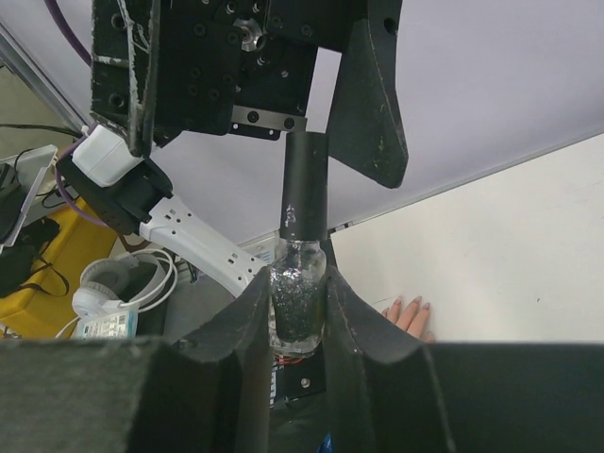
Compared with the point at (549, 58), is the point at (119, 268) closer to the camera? no
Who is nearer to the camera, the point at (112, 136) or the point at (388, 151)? the point at (388, 151)
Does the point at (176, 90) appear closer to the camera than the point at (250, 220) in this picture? yes
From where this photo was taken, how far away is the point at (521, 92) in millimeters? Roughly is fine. 712 mm
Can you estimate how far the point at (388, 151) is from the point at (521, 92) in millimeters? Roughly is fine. 727 mm
